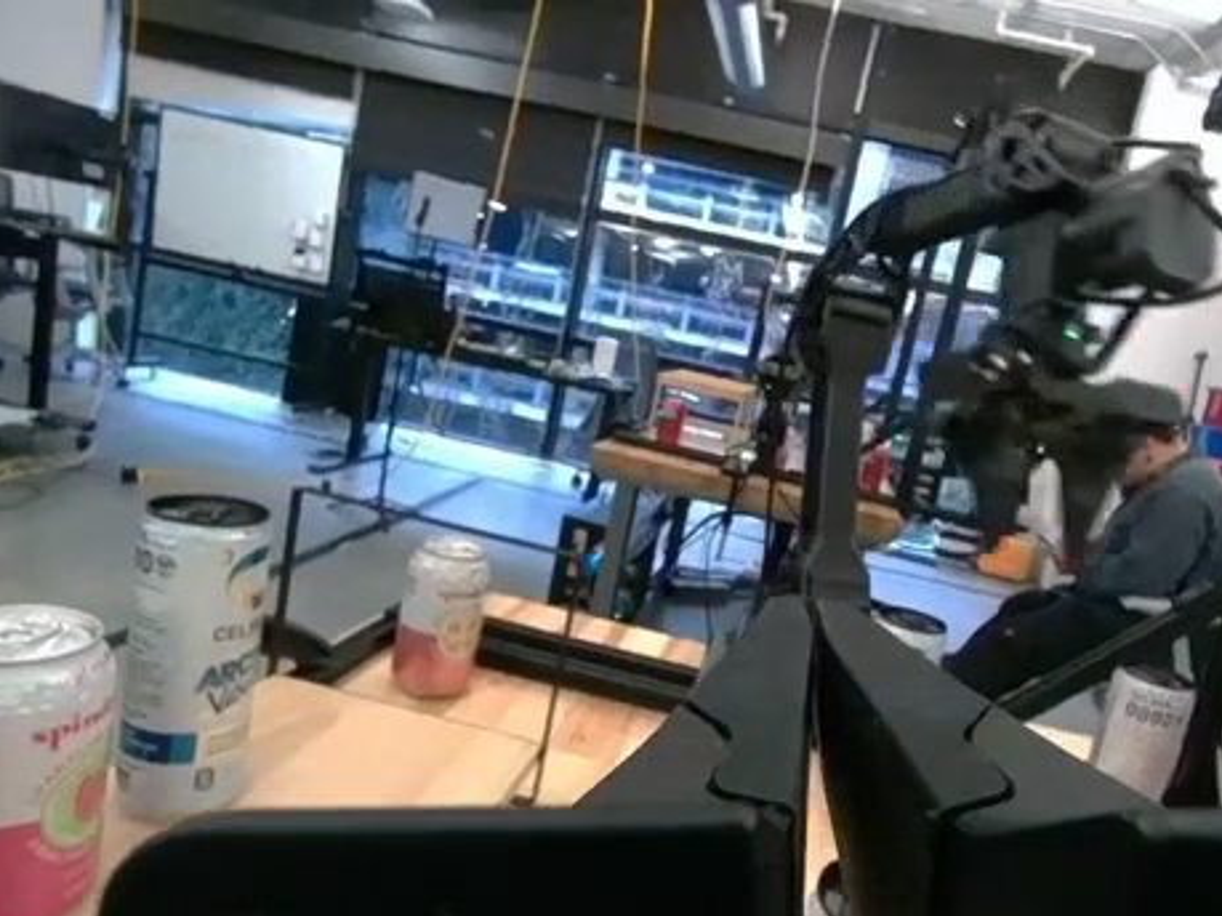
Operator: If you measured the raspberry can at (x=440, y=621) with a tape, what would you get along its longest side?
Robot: 131 millimetres
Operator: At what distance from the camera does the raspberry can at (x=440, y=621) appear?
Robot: 687 millimetres
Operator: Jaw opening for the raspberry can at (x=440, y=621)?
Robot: 65 millimetres
